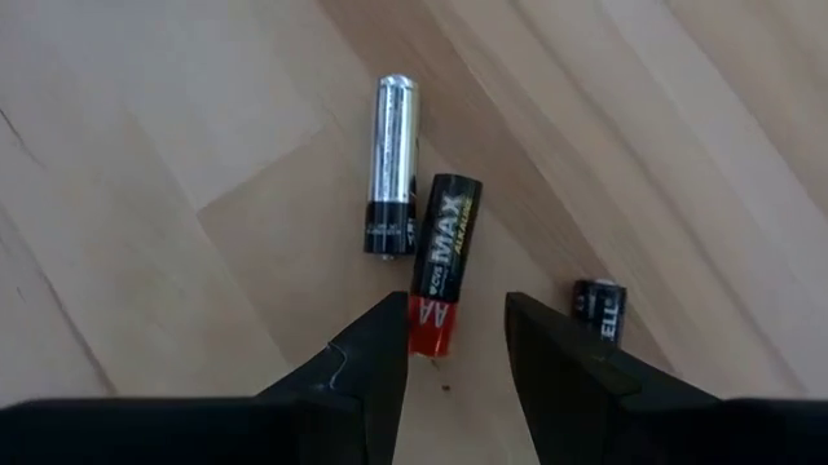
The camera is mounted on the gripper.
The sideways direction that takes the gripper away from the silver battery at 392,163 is right.
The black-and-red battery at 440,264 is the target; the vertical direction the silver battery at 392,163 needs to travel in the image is down.
